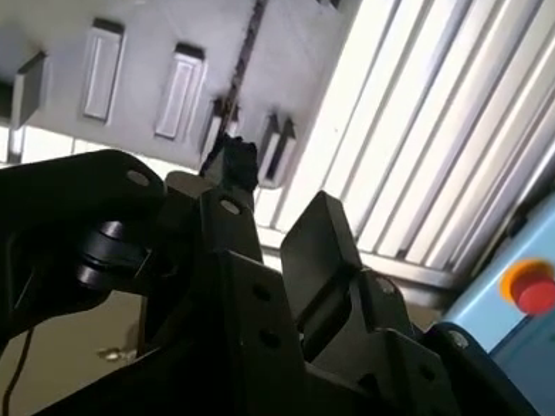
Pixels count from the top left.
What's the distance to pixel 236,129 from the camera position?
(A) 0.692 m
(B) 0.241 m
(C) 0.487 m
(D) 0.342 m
(D)
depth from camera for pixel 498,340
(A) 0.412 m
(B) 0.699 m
(A)
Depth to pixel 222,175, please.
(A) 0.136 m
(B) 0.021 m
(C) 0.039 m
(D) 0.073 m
(A)
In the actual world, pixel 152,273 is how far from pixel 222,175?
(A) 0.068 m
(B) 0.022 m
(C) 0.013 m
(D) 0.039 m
(D)
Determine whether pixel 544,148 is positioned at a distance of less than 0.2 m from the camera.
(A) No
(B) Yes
(A)
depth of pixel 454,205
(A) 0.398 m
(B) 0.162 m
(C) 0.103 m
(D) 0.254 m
(A)
